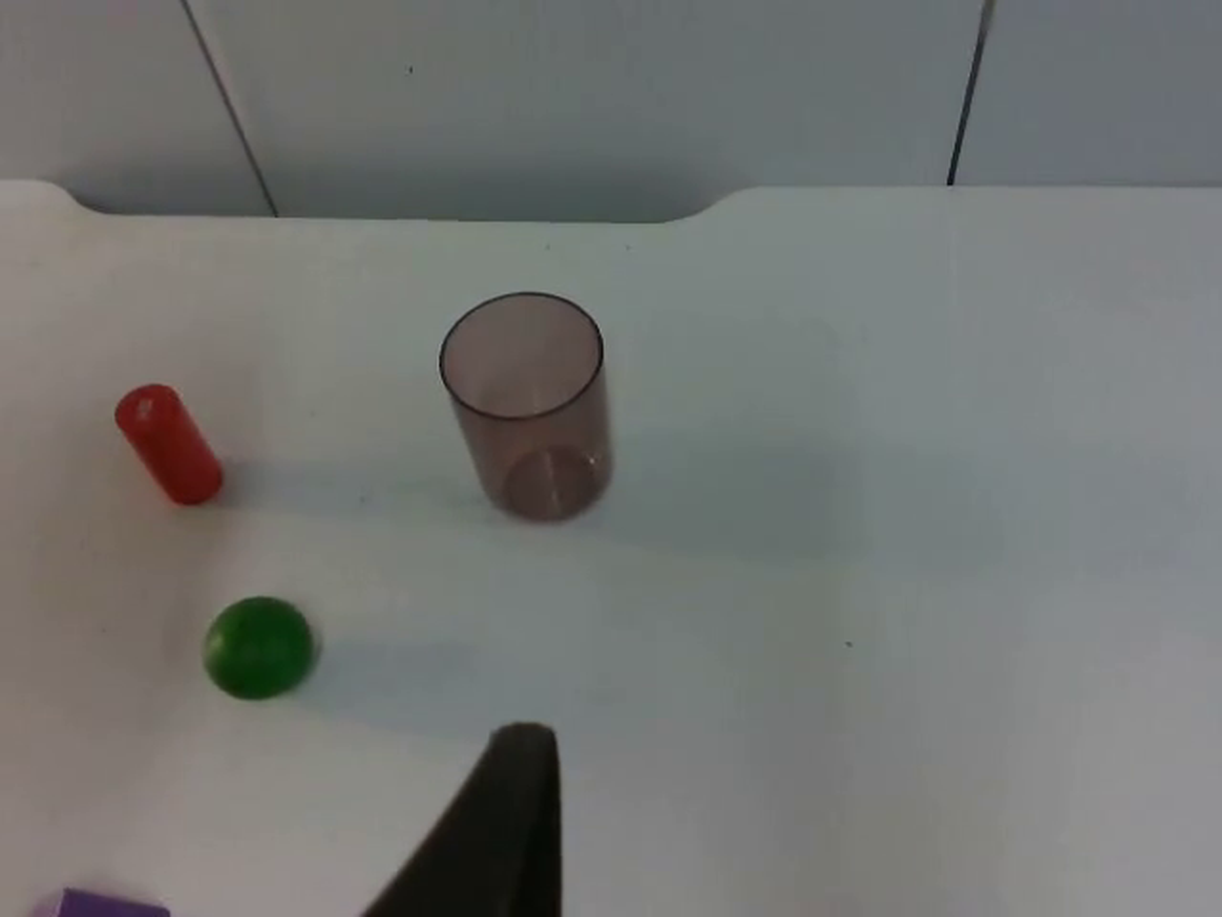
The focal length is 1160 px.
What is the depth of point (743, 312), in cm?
62.6
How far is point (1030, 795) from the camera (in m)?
0.463
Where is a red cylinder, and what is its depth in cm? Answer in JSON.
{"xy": [155, 421], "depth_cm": 53.3}
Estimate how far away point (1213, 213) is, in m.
0.639
